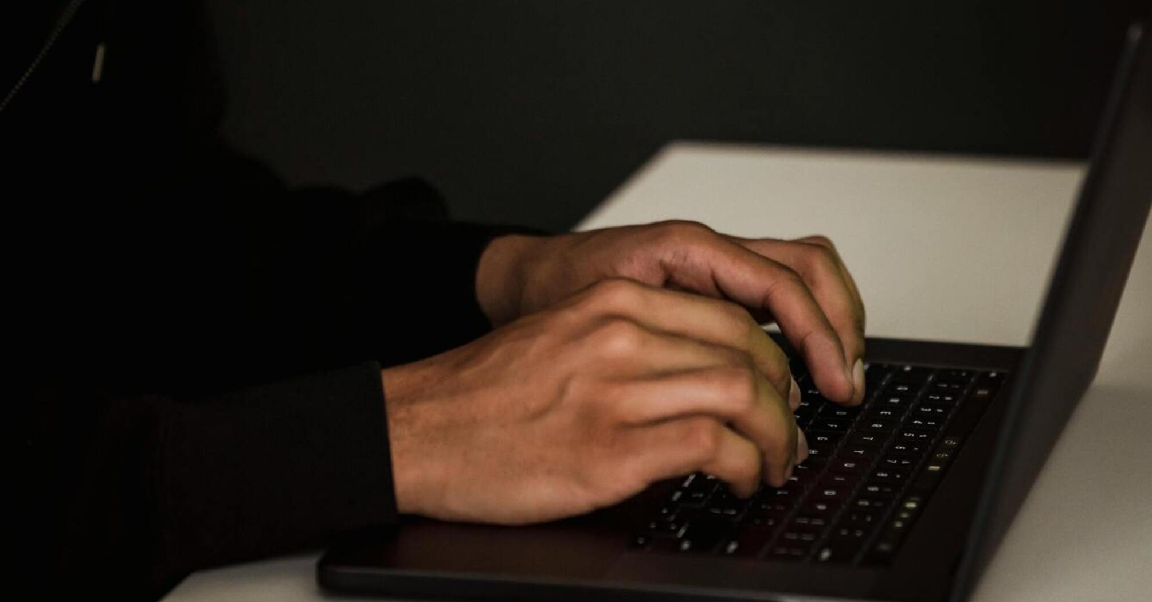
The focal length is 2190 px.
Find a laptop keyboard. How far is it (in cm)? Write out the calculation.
Pixel: (839, 474)
Opposite edges: (645, 550), (1004, 374)
Apparent size = sqrt((1004 - 645)**2 + (550 - 374)**2) = 400 px
Real size ~ 18.0 cm
Depth = focal length * real size / apparent size = 2190 * 18.0 / 400 = 98.5 cm
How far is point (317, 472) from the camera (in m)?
0.968
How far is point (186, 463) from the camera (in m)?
0.969
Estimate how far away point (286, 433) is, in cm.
97.8
